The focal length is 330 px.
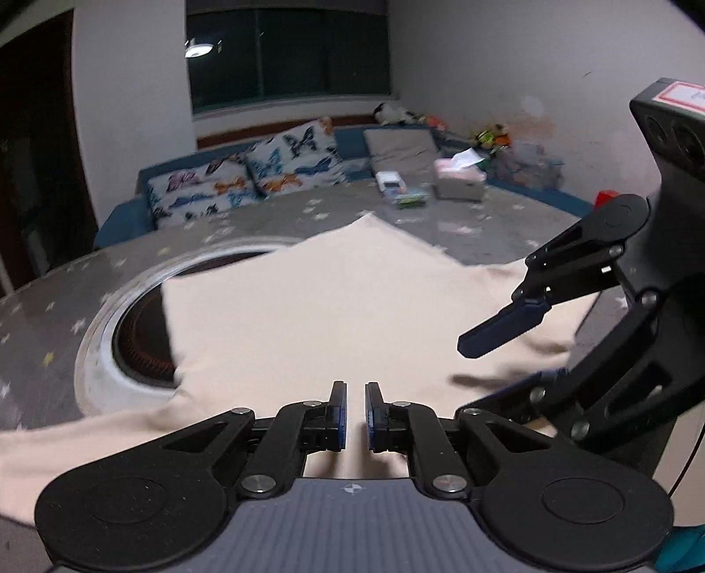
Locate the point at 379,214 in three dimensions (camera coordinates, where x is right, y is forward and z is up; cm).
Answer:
(3.8, 48.8, 14.6)

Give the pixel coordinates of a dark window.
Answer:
(286, 53)

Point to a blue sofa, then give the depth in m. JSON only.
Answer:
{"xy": [127, 212], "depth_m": 1.247}

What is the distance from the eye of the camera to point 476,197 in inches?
21.22

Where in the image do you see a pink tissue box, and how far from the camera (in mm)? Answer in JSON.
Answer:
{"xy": [460, 176], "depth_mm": 524}

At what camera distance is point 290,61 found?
2284mm

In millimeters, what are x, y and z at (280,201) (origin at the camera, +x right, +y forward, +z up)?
(-141, 588, 206)

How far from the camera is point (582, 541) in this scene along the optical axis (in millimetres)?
35

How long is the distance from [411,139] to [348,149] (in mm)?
525

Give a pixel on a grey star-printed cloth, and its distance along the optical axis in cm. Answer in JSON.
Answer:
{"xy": [498, 216], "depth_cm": 47.8}

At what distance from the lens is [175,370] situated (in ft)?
0.691

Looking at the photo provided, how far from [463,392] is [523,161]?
215.7 centimetres

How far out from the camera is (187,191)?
62.49 inches

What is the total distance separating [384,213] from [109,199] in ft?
6.598

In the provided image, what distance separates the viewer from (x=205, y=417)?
0.574 ft

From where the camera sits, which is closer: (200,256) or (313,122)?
(200,256)

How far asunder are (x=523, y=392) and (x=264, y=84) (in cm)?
307.7

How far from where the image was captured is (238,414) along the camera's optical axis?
96mm

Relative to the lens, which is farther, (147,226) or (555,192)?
(555,192)

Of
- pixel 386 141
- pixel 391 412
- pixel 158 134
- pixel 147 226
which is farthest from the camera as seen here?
pixel 386 141

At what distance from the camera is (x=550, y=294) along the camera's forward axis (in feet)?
0.503
